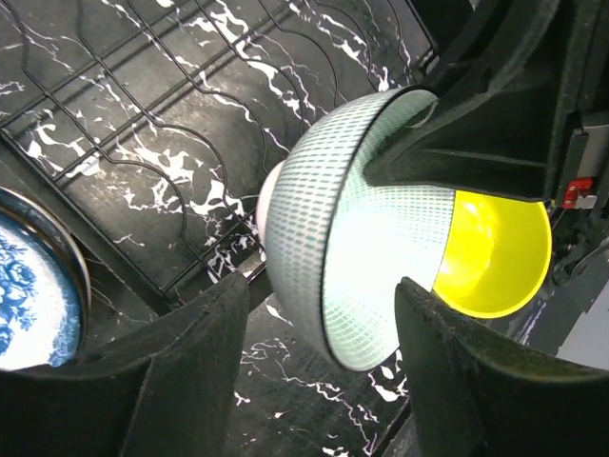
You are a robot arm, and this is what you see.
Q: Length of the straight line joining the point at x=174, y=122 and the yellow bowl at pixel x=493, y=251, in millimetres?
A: 263 mm
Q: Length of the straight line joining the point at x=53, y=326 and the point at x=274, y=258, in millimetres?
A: 136 mm
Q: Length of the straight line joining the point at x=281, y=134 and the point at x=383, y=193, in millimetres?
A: 131 mm
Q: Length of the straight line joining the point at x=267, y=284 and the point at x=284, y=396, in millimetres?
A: 91 mm
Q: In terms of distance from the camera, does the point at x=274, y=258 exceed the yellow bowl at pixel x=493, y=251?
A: no
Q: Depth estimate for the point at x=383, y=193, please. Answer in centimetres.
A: 20.3 cm
